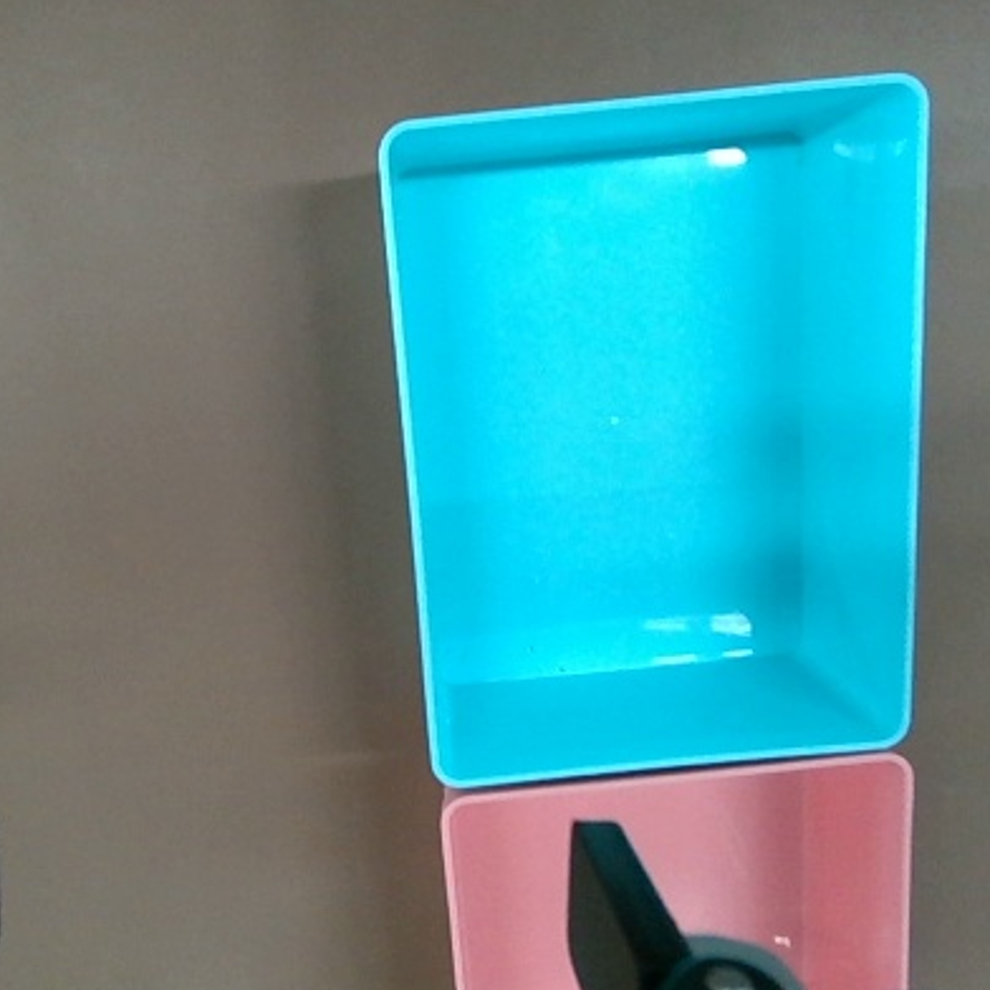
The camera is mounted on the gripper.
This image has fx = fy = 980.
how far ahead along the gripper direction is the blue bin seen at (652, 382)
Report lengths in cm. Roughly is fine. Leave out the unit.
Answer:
39
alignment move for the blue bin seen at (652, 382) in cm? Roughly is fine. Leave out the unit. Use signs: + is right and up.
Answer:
(18, 7)
